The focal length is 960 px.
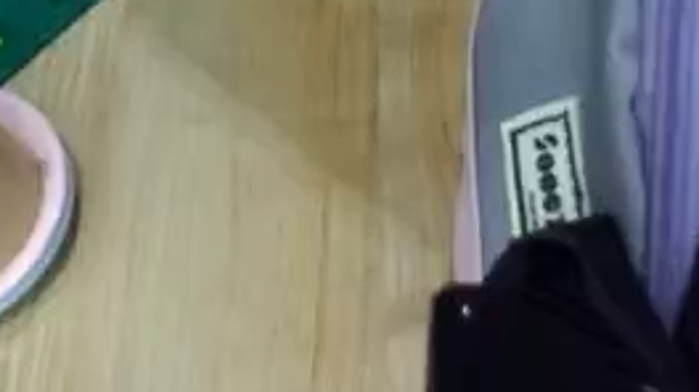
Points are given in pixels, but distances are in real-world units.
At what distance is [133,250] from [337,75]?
82 millimetres

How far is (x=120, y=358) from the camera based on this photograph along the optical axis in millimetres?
279

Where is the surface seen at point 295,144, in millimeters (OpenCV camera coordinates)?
(-16, -16, 298)

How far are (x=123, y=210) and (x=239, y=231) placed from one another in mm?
38

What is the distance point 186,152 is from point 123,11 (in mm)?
62

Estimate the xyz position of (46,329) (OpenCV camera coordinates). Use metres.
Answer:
(-0.087, 0.039, 0.287)

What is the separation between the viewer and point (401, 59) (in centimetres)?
30.4

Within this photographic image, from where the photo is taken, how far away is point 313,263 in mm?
281

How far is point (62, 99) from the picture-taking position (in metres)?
0.32

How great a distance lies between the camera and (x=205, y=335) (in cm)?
27.8

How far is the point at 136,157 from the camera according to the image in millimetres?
306

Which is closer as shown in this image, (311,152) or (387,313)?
(387,313)

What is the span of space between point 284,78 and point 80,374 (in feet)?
0.35

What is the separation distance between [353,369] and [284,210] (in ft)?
0.17

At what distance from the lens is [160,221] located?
29.5 centimetres

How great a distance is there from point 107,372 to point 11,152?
6.8cm

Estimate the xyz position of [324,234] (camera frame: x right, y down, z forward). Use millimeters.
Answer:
(-7, 11, 284)

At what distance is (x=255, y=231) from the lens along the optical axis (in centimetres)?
28.8

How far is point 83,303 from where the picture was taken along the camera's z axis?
28.8cm
